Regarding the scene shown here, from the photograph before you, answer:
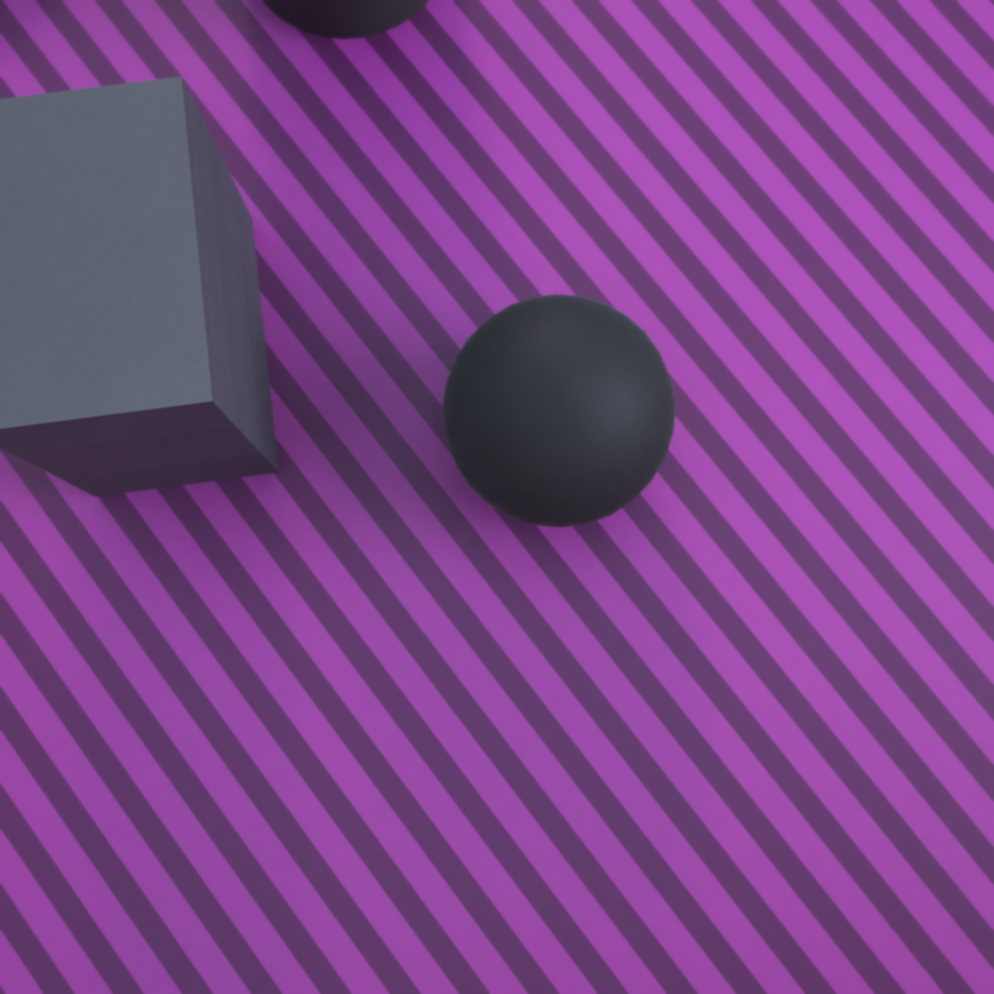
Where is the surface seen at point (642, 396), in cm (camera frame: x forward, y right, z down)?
(20.2, 2.5, -1.7)

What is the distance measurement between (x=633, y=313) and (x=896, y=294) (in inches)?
2.15

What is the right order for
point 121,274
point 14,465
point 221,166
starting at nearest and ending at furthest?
point 121,274, point 221,166, point 14,465

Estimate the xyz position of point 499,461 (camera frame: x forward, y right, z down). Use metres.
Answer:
(0.203, 0.000, -0.006)

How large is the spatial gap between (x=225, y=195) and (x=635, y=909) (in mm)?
154

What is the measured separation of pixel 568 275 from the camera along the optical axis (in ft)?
0.806

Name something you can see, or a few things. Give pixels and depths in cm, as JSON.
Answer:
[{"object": "block", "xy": [127, 294], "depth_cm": 18.6}]

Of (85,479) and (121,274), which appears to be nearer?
(121,274)

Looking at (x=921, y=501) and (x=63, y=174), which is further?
(x=921, y=501)

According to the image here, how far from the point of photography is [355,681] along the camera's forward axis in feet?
0.758

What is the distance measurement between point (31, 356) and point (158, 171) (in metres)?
0.036

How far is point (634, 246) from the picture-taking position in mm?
247

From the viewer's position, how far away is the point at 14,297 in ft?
0.609

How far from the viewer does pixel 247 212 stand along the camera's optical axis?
9.52 inches

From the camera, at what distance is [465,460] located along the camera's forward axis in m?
0.209

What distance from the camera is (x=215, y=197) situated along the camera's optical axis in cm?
20.8

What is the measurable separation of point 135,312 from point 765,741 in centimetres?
14.0

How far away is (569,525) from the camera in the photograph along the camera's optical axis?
0.707 ft
